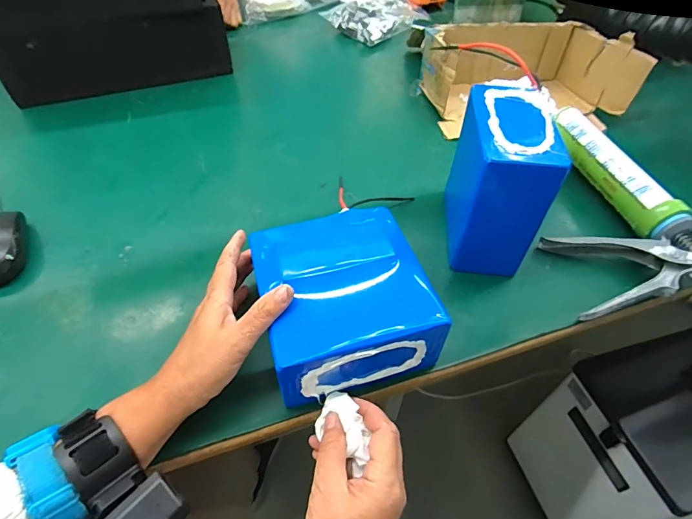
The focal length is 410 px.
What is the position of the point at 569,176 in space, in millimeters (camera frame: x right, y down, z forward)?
(309, -114, 564)

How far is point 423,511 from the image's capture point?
1.002 m

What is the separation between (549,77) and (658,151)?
0.237 m

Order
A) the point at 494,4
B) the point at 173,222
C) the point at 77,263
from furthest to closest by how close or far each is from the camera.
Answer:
1. the point at 494,4
2. the point at 173,222
3. the point at 77,263

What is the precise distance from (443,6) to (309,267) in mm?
948

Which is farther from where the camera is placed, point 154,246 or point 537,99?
point 154,246

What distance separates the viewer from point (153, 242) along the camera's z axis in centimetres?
48.8

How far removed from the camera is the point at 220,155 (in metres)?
0.606

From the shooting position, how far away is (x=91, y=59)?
2.220ft

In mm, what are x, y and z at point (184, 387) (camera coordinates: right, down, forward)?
(-118, 94, 298)

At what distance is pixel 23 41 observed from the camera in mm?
644

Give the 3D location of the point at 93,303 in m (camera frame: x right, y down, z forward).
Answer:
(-0.265, 0.046, 0.428)

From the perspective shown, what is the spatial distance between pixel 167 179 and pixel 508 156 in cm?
44.7

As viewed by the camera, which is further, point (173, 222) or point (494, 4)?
point (494, 4)

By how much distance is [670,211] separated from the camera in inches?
17.44

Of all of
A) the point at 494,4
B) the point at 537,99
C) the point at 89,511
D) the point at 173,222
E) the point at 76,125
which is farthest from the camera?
the point at 494,4

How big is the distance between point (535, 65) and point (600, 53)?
114 mm

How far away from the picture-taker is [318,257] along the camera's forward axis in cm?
36.1

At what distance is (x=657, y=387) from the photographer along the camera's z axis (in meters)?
0.683

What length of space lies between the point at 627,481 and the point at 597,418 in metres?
0.101

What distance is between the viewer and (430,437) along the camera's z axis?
3.453ft

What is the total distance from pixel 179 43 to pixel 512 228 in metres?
0.652

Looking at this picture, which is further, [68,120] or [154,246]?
[68,120]
